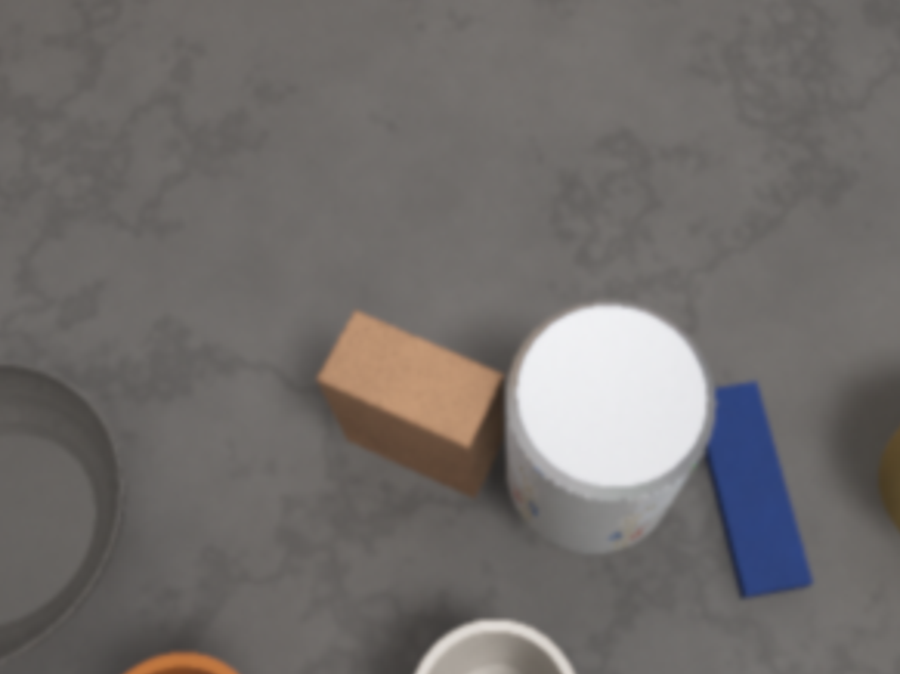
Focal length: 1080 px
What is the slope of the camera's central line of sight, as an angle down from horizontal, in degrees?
Around 69 deg
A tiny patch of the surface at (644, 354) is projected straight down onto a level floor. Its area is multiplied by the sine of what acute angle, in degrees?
Around 90 deg
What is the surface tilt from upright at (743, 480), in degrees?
Around 90 deg
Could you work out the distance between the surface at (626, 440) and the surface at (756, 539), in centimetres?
Around 12 cm
